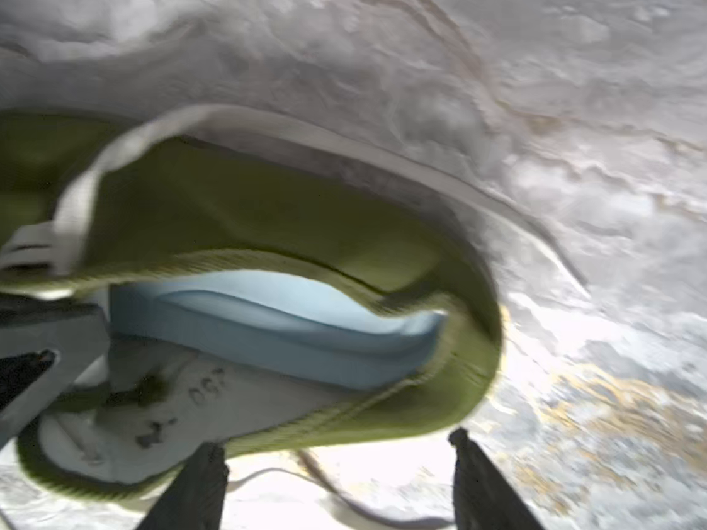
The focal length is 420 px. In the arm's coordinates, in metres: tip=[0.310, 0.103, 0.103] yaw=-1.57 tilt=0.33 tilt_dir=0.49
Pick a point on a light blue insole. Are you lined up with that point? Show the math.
Light blue insole: at (298, 312)
Going straight down, the gripper lands at: (378, 310)
Gap right in the image ~ -0.035 m
Gap up in the image ~ -0.001 m
Image right, in the arm's axes = (cos(yaw), sin(yaw)) = (cos(-1.57), sin(-1.57)) = (0.001, -1.000)
Image up, in the arm's axes = (-sin(yaw), cos(yaw)) = (1.000, 0.001)
Move = gap right * image right + gap up * image up = -0.035 * (0.001, -1.000) + (-0.001) * (1.000, 0.001) = (-0.001, 0.035) m
Goal = tip + move = (0.310, 0.103) + (-0.001, 0.035) = (0.309, 0.138) m
Distance to move = sqrt((-0.001)**2 + 0.035**2) = 0.035 m
Lined up (within 0.02 m)? 0.035 >= 0.02, so no
